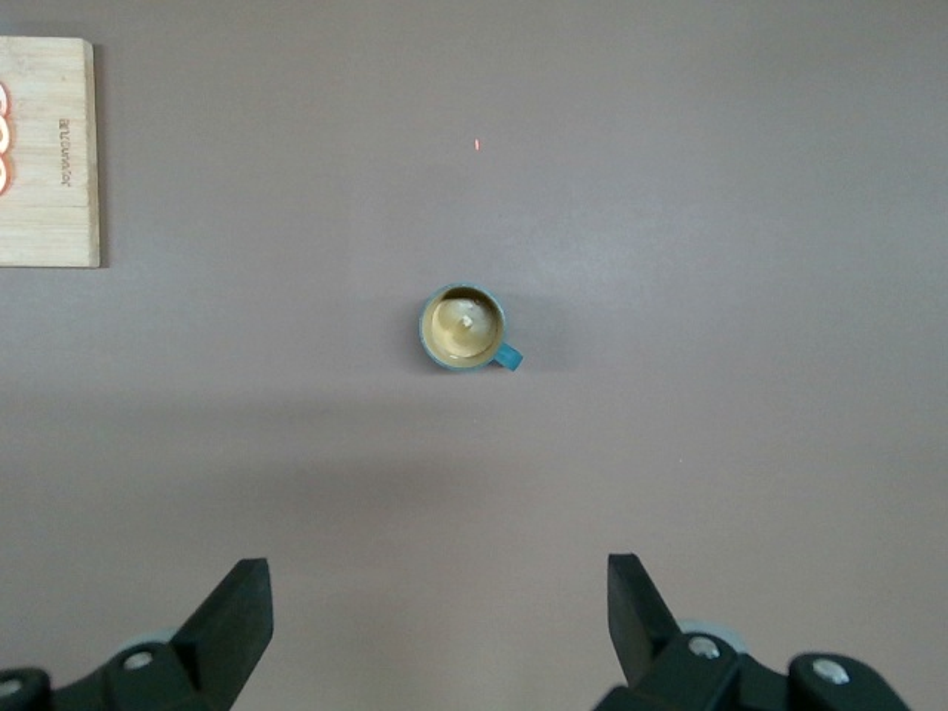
will need to grip the cup seen at [462, 325], how wide is it
Options: 6.1 cm | 9.1 cm
Answer: 9.1 cm
